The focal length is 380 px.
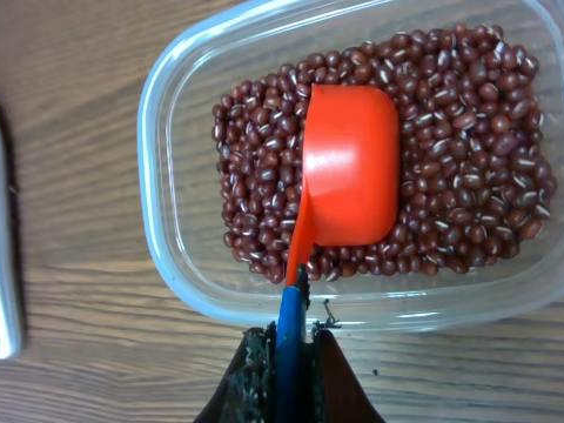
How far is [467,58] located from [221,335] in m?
0.19

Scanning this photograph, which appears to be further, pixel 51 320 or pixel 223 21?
pixel 51 320

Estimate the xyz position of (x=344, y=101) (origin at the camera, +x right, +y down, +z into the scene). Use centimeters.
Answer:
(2.3, -4.0, 13.8)

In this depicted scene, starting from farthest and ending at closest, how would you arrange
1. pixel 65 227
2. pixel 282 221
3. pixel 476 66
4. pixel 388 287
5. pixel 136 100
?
pixel 65 227 > pixel 136 100 > pixel 388 287 > pixel 282 221 > pixel 476 66

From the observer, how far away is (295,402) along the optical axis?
0.07 m

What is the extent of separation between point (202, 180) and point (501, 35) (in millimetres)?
166

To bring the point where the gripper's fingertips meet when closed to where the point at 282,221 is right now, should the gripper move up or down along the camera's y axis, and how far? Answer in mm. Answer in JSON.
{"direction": "up", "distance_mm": 30}

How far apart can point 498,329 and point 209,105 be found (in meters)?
0.19

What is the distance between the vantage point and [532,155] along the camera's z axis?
0.412ft

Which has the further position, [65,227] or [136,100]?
[65,227]

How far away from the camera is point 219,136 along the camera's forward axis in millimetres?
179

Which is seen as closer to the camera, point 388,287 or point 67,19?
point 388,287

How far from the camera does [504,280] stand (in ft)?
0.54

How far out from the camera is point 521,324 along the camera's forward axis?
16.6cm

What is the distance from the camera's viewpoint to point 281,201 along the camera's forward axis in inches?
6.41

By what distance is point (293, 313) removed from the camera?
0.284 ft

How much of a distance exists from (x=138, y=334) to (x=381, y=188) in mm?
193

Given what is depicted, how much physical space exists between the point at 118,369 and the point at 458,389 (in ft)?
0.68

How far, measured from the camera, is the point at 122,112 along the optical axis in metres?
0.26

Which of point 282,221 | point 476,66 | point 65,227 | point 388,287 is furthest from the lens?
point 65,227

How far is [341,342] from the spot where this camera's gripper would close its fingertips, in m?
0.11

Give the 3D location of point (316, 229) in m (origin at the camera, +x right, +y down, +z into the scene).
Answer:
(0.013, 0.006, 0.136)

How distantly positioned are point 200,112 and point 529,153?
17.5 centimetres

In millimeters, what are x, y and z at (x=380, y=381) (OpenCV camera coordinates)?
(50, 86, 190)

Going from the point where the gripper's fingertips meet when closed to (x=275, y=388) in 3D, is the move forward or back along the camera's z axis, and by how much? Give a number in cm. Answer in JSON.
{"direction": "back", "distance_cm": 2.1}

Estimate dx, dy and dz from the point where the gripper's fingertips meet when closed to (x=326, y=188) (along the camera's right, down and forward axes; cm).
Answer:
(1.0, -4.2, 3.7)

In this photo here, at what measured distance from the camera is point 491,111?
129mm
